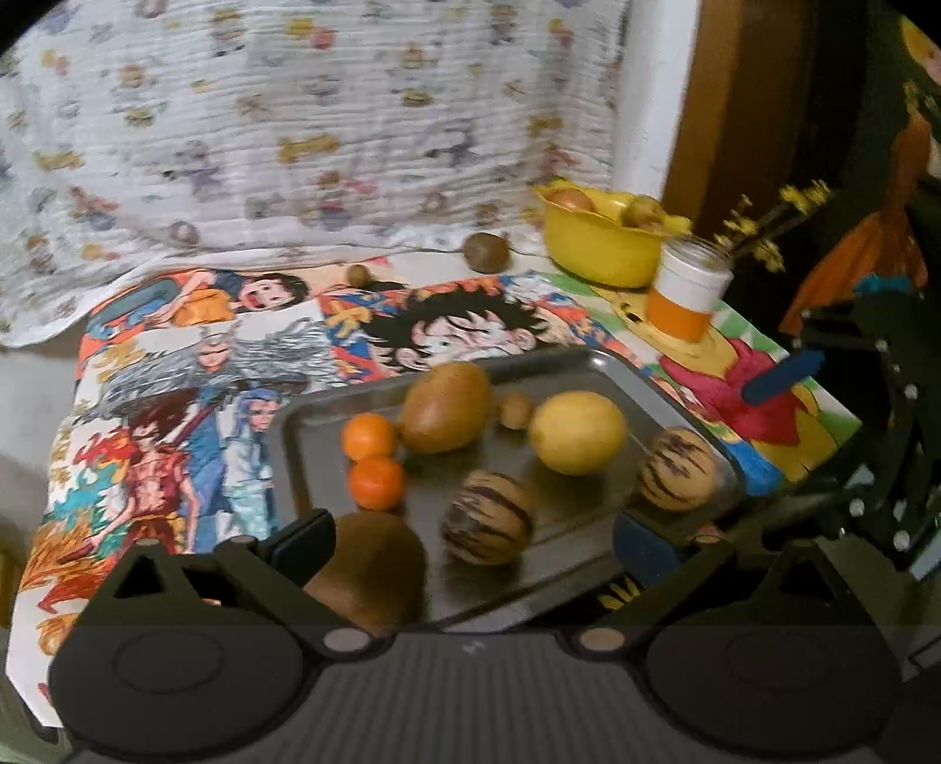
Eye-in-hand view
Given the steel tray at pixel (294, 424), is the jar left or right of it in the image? right
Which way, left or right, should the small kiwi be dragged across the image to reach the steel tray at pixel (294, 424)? left
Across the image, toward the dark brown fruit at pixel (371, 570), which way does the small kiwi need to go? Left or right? left
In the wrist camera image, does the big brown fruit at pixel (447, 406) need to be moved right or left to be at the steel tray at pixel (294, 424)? left
